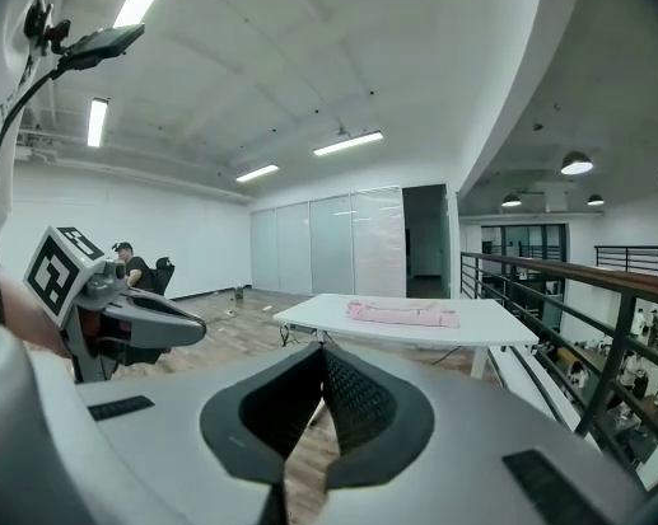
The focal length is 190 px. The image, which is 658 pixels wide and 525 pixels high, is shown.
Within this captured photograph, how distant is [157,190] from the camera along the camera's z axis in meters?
3.328

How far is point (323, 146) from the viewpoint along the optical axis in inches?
115.72

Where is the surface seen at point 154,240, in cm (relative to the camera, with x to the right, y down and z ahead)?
(-392.9, -44.5, 335.7)

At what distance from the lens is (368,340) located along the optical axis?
227.5 centimetres

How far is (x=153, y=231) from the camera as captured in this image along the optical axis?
3.321 m

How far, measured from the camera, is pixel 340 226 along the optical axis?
4326 millimetres

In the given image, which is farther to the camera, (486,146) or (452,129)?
(452,129)

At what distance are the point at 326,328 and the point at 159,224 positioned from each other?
15.790 ft

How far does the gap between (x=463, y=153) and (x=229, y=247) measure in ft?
19.144

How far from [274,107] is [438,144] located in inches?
131.12

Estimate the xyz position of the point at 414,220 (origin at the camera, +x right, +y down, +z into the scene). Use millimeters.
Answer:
(2987, -1449, 6232)

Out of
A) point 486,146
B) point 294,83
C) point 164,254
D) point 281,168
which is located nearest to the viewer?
point 486,146

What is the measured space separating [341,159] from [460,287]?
3.812 metres

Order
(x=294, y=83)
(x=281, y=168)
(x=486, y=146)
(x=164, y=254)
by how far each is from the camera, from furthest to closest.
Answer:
(x=281, y=168)
(x=164, y=254)
(x=294, y=83)
(x=486, y=146)

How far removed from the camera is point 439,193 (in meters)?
3.980

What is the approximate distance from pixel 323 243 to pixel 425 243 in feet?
12.606

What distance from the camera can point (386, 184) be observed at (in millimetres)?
3791

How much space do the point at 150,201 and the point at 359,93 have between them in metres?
4.899

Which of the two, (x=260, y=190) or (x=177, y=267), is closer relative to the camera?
(x=177, y=267)

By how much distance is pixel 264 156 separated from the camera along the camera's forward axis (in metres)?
4.292

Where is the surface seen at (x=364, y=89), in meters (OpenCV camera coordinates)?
(0.621, -2.920, 2.489)

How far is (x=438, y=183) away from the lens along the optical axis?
3.308 meters

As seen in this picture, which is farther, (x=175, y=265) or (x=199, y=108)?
(x=175, y=265)
